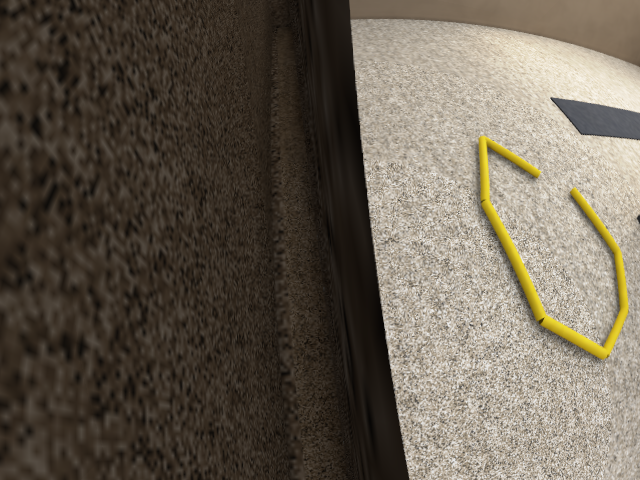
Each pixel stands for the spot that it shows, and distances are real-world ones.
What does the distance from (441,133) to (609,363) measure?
4.939ft

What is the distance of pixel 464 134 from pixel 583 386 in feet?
4.823

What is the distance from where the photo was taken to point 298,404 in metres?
0.994

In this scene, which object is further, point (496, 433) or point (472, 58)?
point (472, 58)

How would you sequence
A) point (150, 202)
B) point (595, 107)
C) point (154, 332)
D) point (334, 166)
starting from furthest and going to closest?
1. point (595, 107)
2. point (150, 202)
3. point (154, 332)
4. point (334, 166)

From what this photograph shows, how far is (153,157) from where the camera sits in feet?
1.129

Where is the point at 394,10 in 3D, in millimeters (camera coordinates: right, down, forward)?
(777, -2394, 2655)

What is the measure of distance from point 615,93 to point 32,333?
425.4cm

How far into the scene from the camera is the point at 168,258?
1.198 feet

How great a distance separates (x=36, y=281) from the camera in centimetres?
14.9

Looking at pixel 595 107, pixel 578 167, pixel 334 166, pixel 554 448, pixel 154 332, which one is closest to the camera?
pixel 334 166

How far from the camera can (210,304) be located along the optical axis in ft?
1.620

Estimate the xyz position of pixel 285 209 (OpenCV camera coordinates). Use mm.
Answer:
(-157, -139, 1438)

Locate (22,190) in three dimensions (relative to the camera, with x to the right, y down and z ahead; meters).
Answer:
(-0.193, -0.032, 0.141)

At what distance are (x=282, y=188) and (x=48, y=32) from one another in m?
1.368

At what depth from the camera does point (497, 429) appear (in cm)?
87.5

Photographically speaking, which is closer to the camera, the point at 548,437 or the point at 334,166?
the point at 334,166

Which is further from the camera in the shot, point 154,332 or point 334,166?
point 154,332

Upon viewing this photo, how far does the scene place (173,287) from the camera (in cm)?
36.8

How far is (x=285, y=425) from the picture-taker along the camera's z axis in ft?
3.133

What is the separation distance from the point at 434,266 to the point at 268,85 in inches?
58.37

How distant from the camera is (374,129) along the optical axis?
1710 mm

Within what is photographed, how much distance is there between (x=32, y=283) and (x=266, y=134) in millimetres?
1489
